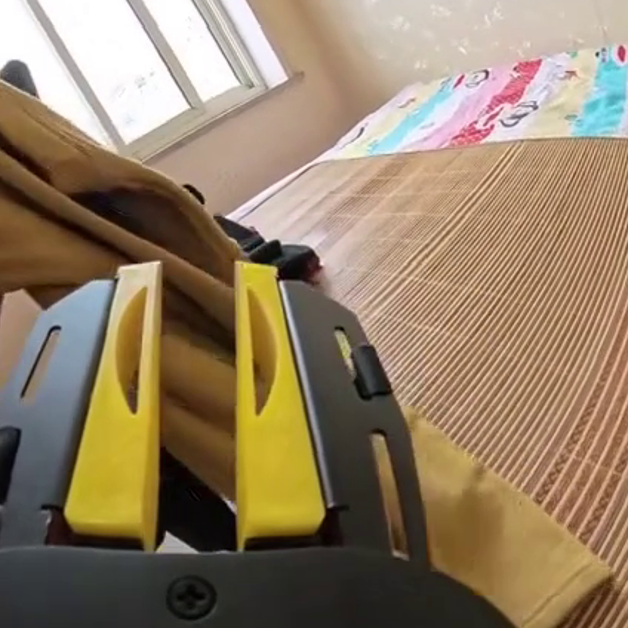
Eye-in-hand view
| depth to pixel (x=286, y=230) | 1.067 metres |
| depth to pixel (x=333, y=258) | 0.841 metres |
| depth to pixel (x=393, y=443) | 0.080 metres |
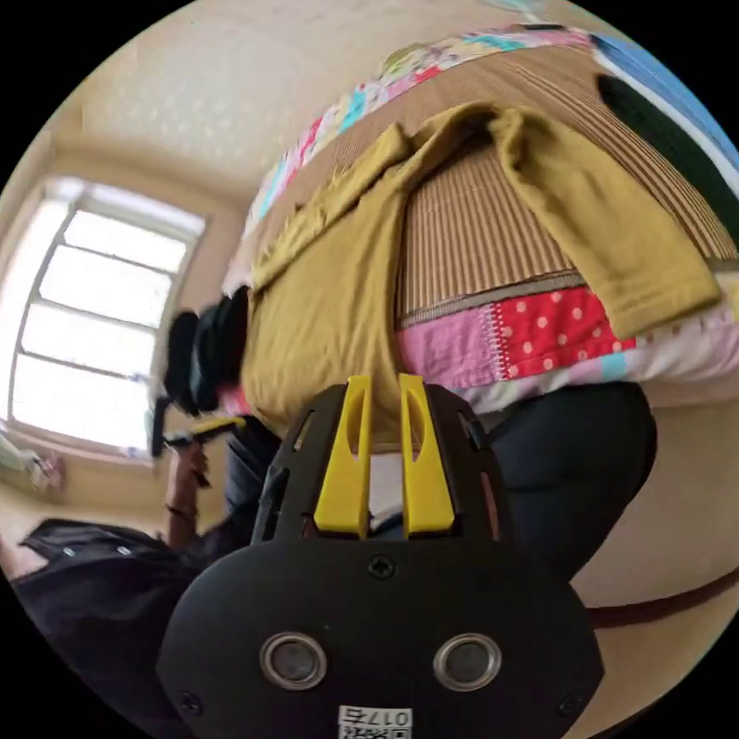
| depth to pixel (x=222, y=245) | 1.589 metres |
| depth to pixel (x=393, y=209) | 0.288 metres |
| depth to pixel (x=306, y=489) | 0.066 metres |
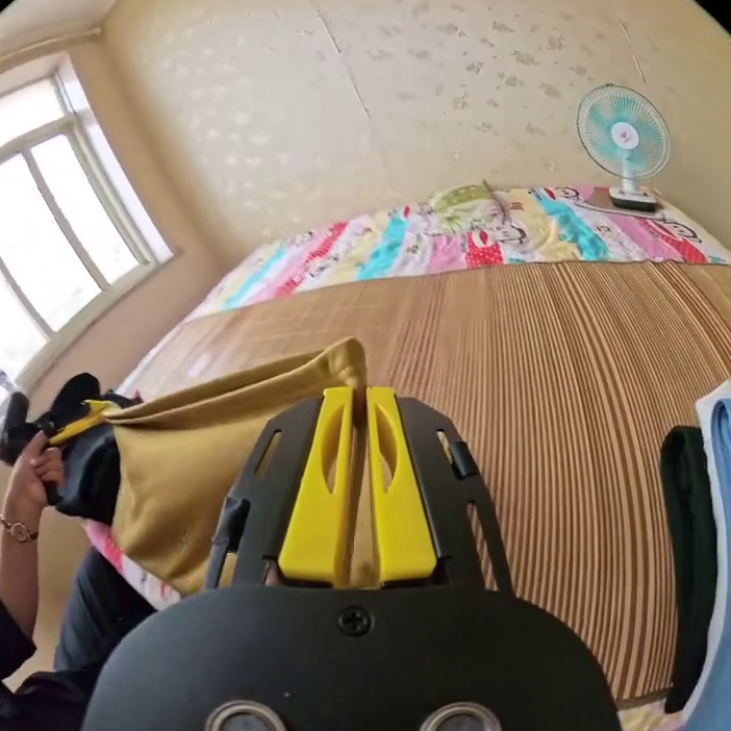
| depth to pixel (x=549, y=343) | 0.462 metres |
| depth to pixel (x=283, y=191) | 1.521 metres |
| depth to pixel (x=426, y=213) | 1.239 metres |
